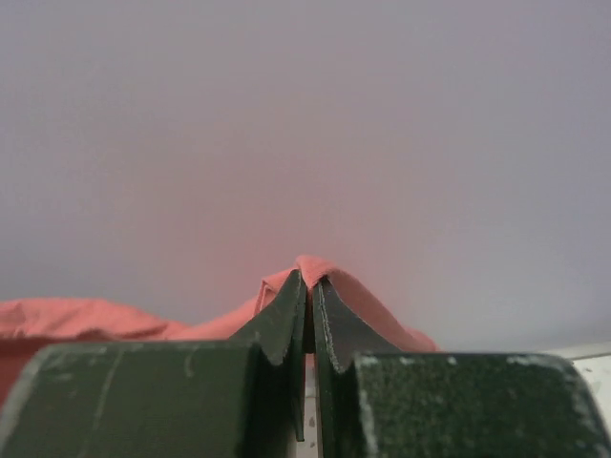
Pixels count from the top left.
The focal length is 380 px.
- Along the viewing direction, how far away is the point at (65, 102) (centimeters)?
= 45.4
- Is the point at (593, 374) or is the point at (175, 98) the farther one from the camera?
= point at (593, 374)
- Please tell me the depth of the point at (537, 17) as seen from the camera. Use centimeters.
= 36.1
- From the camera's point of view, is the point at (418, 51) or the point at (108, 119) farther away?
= point at (108, 119)
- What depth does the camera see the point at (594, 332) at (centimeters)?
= 62.4
